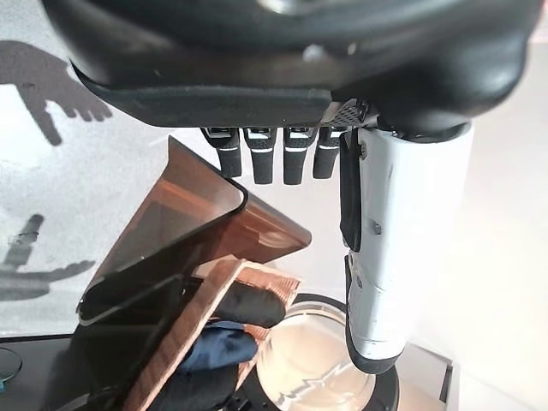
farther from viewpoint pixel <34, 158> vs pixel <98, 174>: pixel <98, 174>
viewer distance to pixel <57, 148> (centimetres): 47.4
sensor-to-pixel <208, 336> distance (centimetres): 48.1
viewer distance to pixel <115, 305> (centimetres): 51.0
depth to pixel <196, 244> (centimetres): 48.4
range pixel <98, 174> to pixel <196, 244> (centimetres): 24.5
